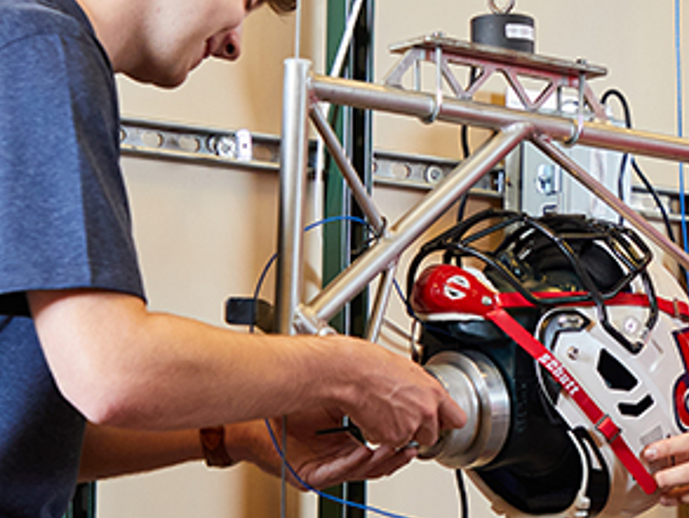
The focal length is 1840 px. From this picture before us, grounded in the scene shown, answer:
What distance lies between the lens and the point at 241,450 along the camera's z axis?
216 centimetres

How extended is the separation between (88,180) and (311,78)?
418mm

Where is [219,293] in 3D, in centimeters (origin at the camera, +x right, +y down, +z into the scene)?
(-19, 5, 284)

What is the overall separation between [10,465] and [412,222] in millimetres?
561

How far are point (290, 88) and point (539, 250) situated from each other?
1.05ft

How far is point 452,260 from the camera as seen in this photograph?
2.06m

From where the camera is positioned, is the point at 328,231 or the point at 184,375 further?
the point at 328,231

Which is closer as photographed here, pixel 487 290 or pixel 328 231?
pixel 487 290

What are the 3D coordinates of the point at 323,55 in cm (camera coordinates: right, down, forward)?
(-3, -32, 293)

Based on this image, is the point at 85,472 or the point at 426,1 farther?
the point at 426,1

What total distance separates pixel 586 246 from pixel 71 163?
0.64 m

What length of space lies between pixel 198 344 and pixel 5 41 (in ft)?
1.02

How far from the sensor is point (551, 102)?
8.21 feet

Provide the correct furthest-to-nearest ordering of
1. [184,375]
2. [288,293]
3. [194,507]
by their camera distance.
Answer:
1. [194,507]
2. [288,293]
3. [184,375]

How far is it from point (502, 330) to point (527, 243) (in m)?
0.13

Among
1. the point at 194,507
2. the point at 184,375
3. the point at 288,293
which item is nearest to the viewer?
the point at 184,375

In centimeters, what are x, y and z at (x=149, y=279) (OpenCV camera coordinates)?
(-29, 3, 278)

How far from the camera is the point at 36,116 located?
1609 mm

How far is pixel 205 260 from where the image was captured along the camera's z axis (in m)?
2.83

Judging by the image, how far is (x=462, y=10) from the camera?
3057 mm

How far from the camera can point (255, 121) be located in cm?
289

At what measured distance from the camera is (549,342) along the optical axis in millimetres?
1903

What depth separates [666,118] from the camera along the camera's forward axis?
326cm
